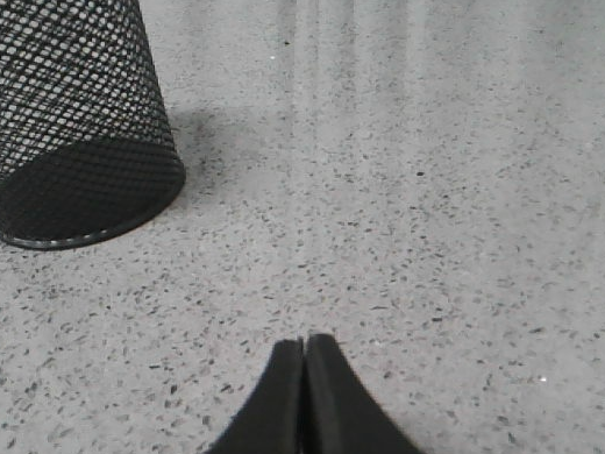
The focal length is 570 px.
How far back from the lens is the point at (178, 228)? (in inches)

8.7

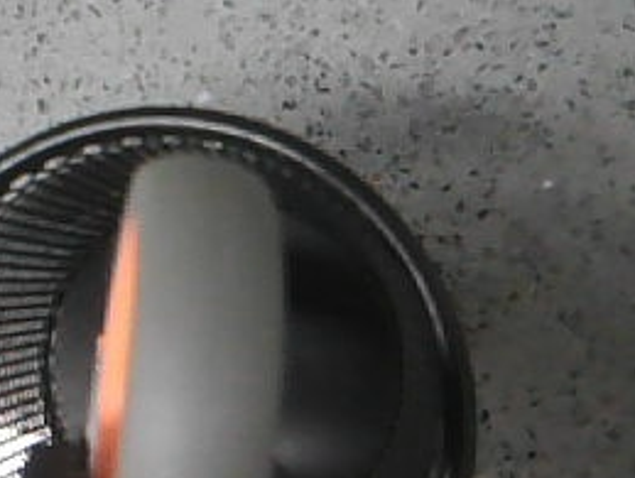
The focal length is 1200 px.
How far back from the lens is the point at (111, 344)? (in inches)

4.3

